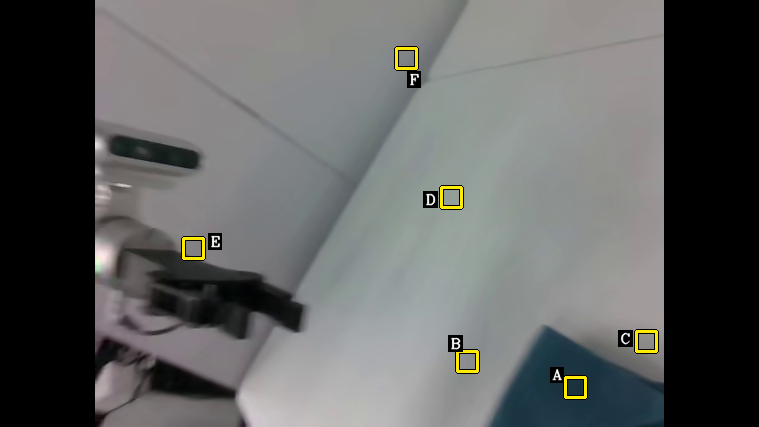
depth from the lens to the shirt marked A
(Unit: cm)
37.6 centimetres
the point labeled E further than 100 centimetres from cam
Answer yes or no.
No
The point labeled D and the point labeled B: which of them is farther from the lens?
The point labeled D
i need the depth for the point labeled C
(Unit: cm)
36.9 centimetres
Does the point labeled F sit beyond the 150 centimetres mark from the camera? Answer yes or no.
No
